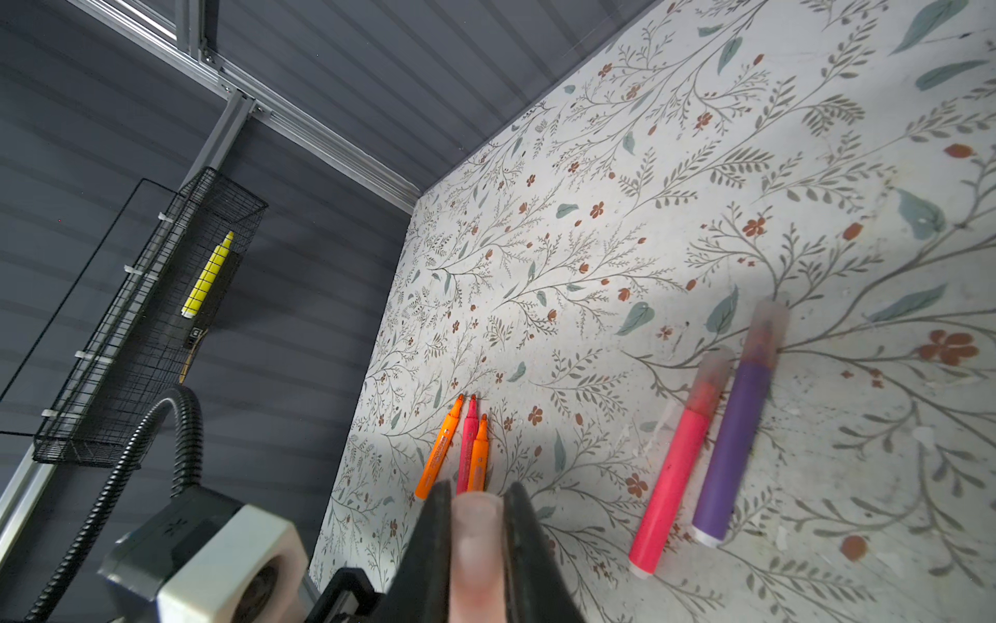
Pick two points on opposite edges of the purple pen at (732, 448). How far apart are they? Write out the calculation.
Physical size ≈ 13.4 cm
Edge pixels: (704, 544), (775, 302)
Size in the image = √((775 - 704)² + (544 - 302)²) = 252 px
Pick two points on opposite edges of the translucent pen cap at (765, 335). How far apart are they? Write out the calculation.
Physical size ≈ 3.6 cm
Edge pixels: (757, 362), (775, 302)
Size in the image = √((775 - 757)² + (362 - 302)²) = 63 px
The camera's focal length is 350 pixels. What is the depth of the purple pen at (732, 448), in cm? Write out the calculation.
Depth = focal length × physical size / size in the image = 350 × 13.4 / 252 = 18.6 cm
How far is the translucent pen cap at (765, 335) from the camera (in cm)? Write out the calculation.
Depth = focal length × physical size / size in the image = 350 × 3.6 / 63 = 20.0 cm
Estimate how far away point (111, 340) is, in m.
0.501
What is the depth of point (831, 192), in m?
0.208
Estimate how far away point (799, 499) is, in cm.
17.5
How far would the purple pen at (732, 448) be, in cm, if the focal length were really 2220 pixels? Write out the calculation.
Depth = focal length × physical size / size in the image = 2220 × 13.4 / 252 = 118.0 cm
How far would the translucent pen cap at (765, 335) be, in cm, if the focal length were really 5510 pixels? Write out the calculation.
Depth = focal length × physical size / size in the image = 5510 × 3.6 / 63 = 314.9 cm
